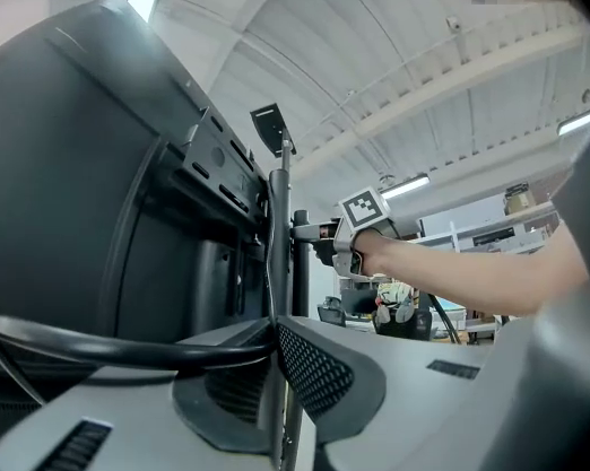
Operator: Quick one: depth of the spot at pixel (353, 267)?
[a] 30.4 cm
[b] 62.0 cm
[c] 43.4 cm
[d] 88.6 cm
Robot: [a]
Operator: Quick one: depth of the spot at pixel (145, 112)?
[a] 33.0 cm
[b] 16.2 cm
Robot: [b]
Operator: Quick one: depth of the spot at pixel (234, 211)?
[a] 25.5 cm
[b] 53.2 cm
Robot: [a]
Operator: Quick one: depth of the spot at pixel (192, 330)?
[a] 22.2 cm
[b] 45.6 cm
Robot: [a]
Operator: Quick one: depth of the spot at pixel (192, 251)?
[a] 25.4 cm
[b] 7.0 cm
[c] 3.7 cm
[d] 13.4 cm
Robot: [a]
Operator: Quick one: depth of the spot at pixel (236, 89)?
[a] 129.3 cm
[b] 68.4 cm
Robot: [a]
